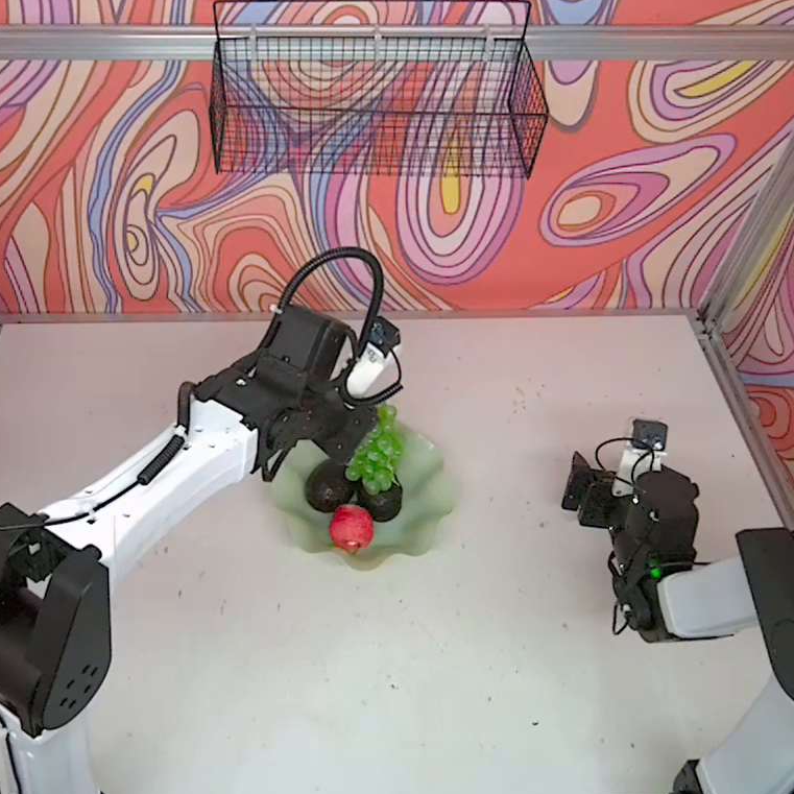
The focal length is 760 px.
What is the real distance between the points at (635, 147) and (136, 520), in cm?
89.4
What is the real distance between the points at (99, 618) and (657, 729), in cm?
66.2
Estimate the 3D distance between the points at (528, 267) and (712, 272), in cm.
30.1
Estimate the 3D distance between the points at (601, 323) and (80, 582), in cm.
105.0
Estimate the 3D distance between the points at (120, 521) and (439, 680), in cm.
51.0
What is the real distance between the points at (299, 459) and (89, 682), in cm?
52.3
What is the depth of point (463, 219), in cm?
115.3
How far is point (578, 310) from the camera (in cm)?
128.6
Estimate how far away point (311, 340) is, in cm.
67.7
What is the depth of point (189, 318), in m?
1.28
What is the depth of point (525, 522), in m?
1.00
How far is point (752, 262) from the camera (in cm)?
118.4
